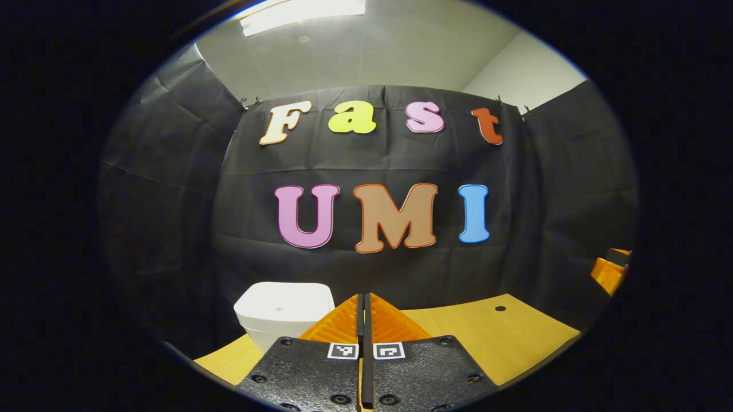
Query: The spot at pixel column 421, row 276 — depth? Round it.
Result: The spot at pixel column 421, row 276 sits about 0.67 m away.
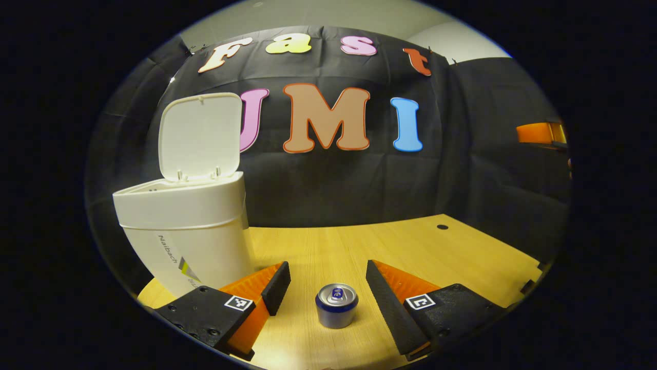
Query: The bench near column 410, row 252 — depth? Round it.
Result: The bench near column 410, row 252 sits about 0.43 m away.
